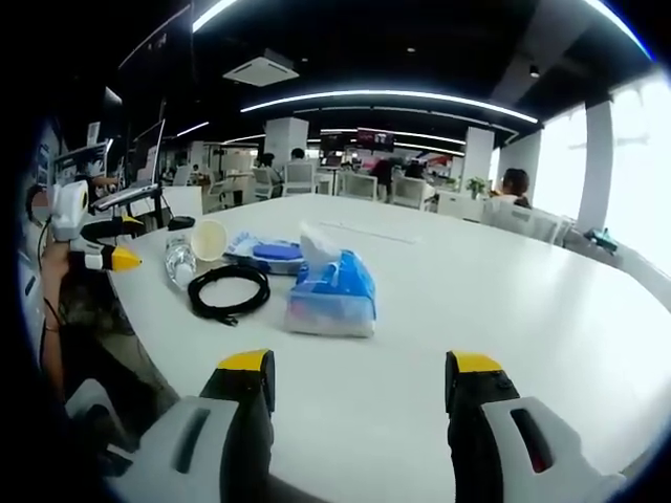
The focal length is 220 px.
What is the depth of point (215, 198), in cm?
379.5
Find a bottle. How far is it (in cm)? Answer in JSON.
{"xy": [180, 259], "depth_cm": 28.0}
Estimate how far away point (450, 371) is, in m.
0.089
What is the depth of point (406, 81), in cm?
313.6
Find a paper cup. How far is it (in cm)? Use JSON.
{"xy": [208, 240], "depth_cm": 33.8}
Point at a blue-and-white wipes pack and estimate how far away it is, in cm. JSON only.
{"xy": [331, 296], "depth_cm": 23.6}
